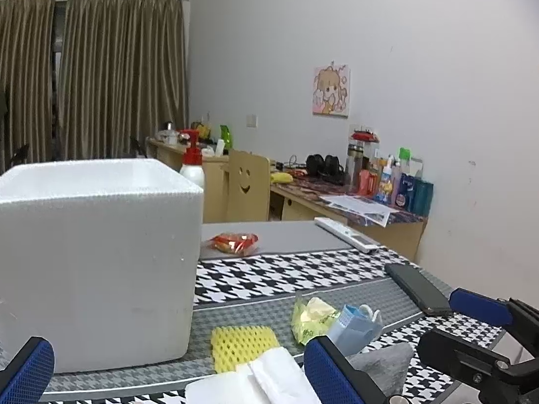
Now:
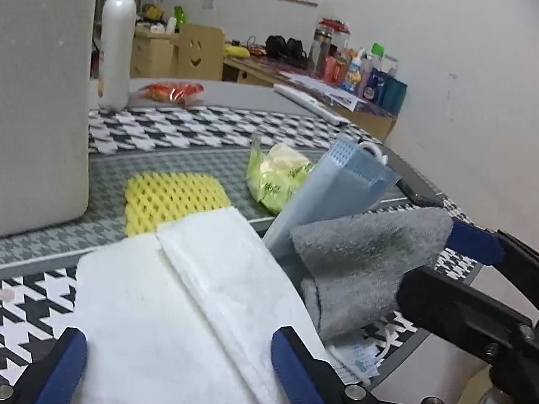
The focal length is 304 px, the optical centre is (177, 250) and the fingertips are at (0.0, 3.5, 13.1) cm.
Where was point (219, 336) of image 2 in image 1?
out of view
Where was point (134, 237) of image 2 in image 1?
[222, 373]
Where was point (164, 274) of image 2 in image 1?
[242, 393]
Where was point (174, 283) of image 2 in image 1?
[250, 396]
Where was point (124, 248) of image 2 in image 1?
[216, 379]
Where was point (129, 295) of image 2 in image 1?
out of view
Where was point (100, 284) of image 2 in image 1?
[202, 400]
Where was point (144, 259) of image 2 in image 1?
[229, 385]
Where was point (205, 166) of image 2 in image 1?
[262, 315]
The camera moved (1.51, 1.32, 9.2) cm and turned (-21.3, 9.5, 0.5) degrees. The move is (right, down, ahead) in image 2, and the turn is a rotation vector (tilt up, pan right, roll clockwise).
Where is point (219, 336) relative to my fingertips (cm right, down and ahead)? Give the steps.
Same point in image 1: out of view, so can't triangulate
Depth: about 10.0 cm
Right of the camera = (x - centre x) * depth / focal length = (219 - 177) * 10.0 / 304 = 1.4 cm
Down from the camera = (y - centre y) * depth / focal length = (336 - 250) * 10.0 / 304 = 2.8 cm
From the fingertips = (right, down, depth) - fingertips = (1.4, 2.8, 10.0) - (0.0, 3.5, 13.1) = (1.4, -0.7, -3.1) cm
Would the fingertips close on that exact spot? maybe
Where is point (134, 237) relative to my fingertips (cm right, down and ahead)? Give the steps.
Same point in image 1: (222, 373)
Lens distortion: too large to triangulate
Depth: about 12.9 cm
Right of the camera = (x - centre x) * depth / focal length = (134 - 177) * 12.9 / 304 = -1.8 cm
Down from the camera = (y - centre y) * depth / focal length = (237 - 250) * 12.9 / 304 = -0.6 cm
From the fingertips = (right, down, depth) - fingertips = (-1.8, -0.6, 12.9) - (0.0, 3.5, 13.1) = (-1.8, -4.1, -0.2) cm
Would the fingertips close on that exact spot? no
